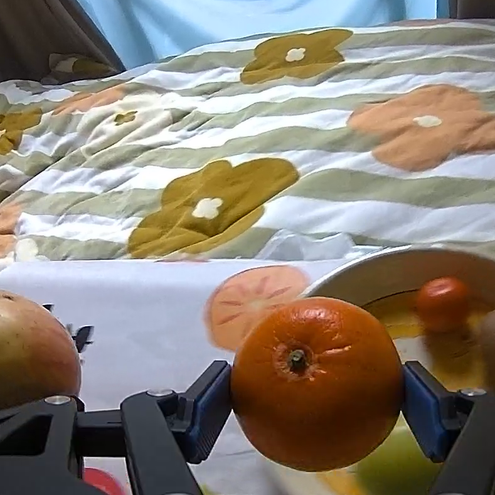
Operator: Width across the cherry tomato at (443, 302), please.
Robot: 3.7 centimetres wide.
Operator: The cherry tomato at (443, 302) — depth?
Robot: It's about 28.9 centimetres away.
